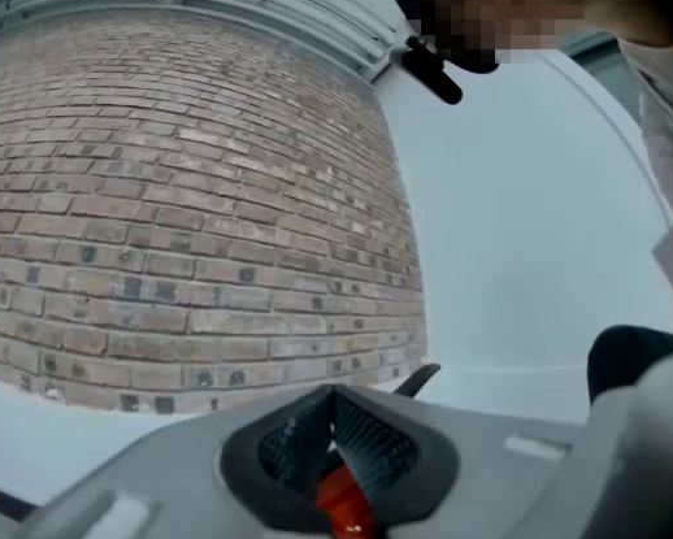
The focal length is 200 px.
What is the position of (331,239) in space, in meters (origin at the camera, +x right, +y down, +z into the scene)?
(-0.014, -0.097, 0.630)

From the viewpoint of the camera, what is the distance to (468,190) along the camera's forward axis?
0.801 meters

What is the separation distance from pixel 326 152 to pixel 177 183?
0.562 metres

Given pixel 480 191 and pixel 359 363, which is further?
pixel 480 191

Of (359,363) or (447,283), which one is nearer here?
(359,363)

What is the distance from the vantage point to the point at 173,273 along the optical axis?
13.38 inches

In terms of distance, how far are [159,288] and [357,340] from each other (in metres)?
0.545

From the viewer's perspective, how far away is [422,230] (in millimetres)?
951

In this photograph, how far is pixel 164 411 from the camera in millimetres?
245

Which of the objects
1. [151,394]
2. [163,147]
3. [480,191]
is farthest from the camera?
[480,191]

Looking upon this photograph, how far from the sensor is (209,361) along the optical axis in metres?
0.335

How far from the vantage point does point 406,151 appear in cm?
110.1

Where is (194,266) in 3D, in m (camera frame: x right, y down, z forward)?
(-0.312, -0.012, 0.370)

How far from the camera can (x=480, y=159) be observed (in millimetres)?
765

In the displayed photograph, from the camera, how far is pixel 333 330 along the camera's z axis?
540 millimetres

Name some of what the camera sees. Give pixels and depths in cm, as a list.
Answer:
- brick wall (159, 218): 34.4 cm

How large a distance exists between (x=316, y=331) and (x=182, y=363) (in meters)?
0.331

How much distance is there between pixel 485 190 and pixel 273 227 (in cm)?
89.1
